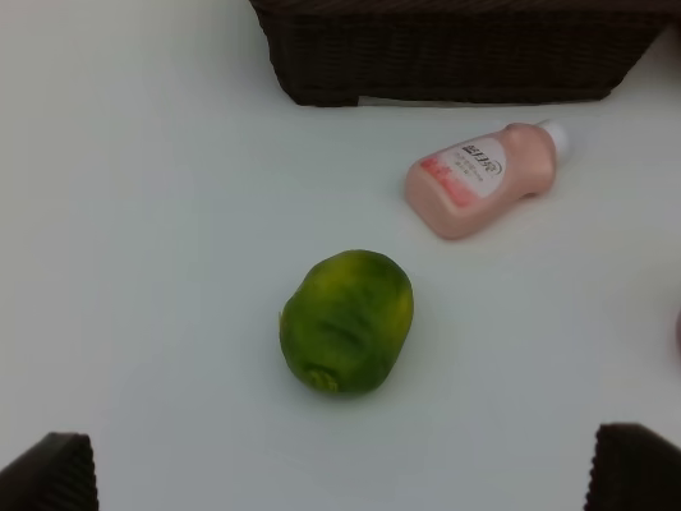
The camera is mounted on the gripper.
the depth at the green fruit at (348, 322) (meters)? 0.357 meters.
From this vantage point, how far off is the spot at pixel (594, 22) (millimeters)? 448 millimeters.
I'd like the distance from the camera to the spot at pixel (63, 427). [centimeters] 36.5 centimeters.
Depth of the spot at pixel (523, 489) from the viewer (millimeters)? 363 millimeters.
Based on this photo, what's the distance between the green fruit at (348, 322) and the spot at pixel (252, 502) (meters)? 0.092 meters.
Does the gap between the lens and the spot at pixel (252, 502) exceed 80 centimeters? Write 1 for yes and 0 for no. 0
